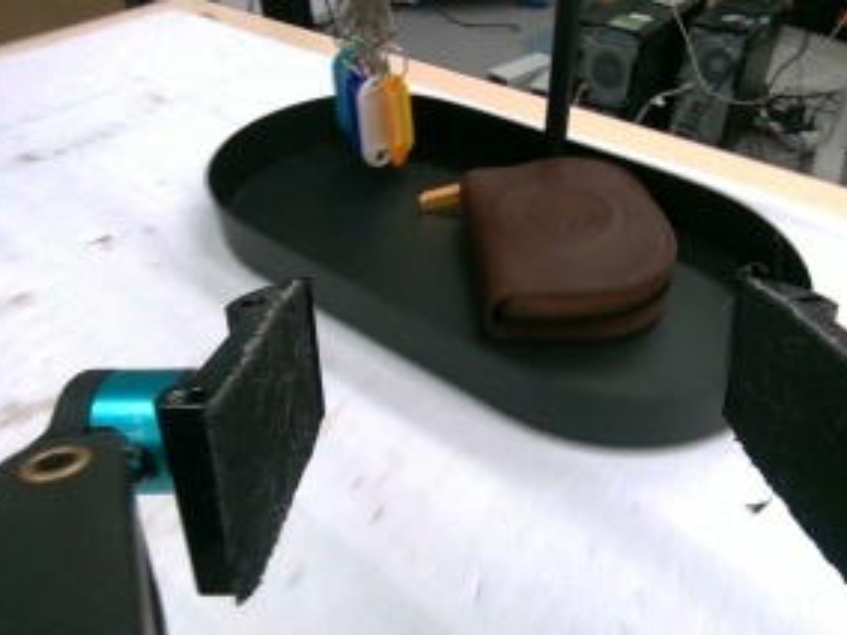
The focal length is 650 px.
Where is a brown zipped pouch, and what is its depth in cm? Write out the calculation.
Location: (568, 248)
Edge pixels: (477, 265), (671, 233)
Apparent size = sqrt((671 - 477)**2 + (265 - 233)**2) = 197 px
Actual size ~ 8.3 cm
Depth = focal length * actual size / apparent size = 650 * 8.3 / 197 = 27.4 cm
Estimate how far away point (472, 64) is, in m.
2.389
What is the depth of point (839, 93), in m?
1.808
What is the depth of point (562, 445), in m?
0.234
